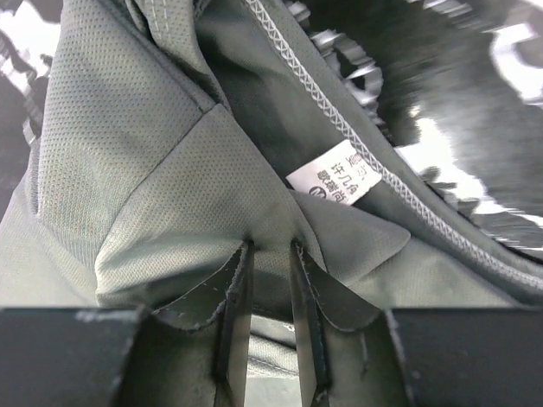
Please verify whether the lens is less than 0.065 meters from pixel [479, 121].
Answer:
nope
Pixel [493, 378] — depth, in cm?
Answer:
approx. 3.0 centimeters
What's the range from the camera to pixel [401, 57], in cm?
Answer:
approx. 10.5 centimeters
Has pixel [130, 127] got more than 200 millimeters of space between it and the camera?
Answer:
nope
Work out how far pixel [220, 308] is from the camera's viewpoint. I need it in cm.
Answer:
approx. 8.0 centimeters
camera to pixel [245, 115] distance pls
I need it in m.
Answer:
approx. 0.124 meters
